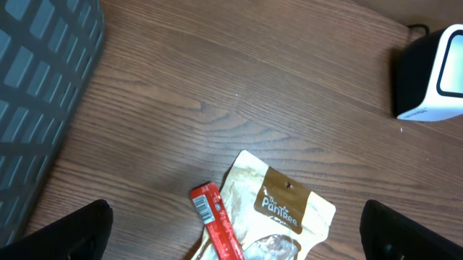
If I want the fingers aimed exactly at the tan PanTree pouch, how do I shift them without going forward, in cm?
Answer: Right 5.8 cm, down 14.5 cm
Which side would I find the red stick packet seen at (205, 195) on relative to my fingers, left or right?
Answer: Left
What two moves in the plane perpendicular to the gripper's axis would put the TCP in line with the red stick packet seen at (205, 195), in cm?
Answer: Left 3.3 cm, down 12.2 cm
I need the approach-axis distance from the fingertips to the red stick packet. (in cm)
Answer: 14.9 cm
